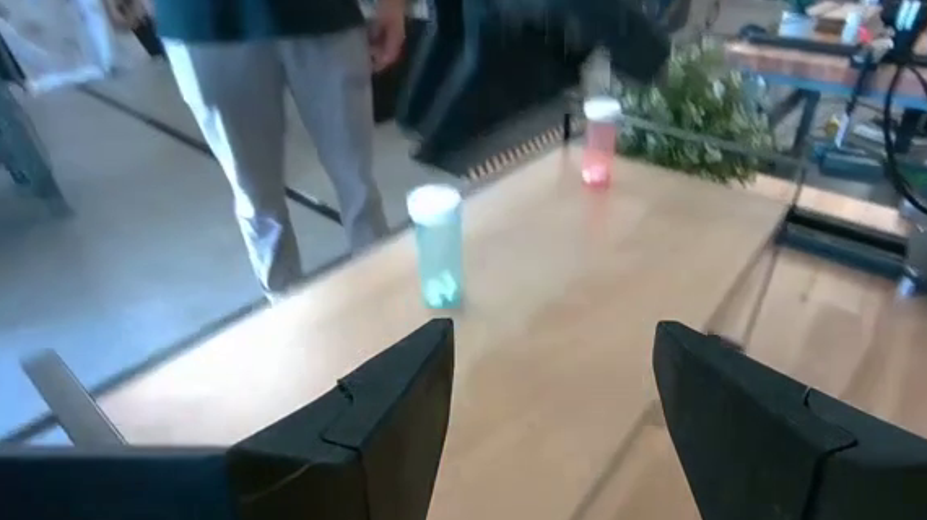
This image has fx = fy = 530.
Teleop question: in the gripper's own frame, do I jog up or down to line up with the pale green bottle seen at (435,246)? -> down
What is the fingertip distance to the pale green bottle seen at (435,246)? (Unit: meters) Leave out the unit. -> 0.165
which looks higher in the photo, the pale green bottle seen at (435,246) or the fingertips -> the pale green bottle seen at (435,246)
